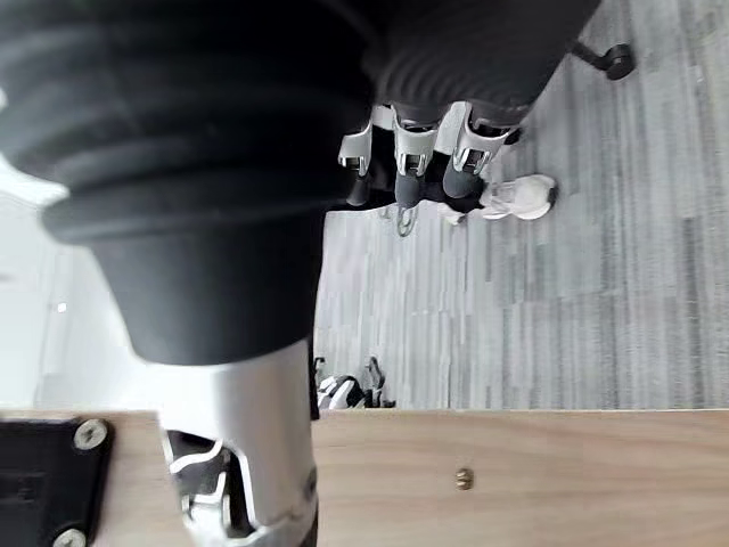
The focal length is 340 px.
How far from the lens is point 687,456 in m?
0.245

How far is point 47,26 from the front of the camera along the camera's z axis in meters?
0.041

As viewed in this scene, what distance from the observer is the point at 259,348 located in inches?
2.49

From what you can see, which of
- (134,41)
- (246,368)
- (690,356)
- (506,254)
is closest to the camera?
(134,41)

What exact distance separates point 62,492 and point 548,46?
0.840 ft

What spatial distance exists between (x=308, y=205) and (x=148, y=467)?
189 mm

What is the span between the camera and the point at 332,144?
0.062m

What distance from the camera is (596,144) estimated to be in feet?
2.677

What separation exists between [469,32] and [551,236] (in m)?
0.988

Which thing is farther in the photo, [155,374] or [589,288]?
[589,288]

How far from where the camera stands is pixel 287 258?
0.062 meters

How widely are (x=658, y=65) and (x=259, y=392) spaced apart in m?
1.033

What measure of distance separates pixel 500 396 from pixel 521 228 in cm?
50.4

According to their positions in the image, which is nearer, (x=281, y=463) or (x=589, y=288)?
(x=281, y=463)

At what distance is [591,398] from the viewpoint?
0.777 metres

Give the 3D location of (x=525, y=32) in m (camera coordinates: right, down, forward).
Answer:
(0.034, -0.051, 0.068)

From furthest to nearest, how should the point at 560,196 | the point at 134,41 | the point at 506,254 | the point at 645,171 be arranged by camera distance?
the point at 506,254
the point at 560,196
the point at 645,171
the point at 134,41

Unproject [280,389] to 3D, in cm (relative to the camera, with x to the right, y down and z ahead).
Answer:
(-1.5, 2.0, 6.7)

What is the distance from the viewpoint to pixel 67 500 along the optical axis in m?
0.165

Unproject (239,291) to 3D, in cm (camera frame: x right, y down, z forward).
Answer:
(-2.0, 0.1, 5.9)

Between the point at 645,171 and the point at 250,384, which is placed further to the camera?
the point at 645,171

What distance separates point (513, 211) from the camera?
1.033 metres

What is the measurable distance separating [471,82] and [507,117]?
32 mm
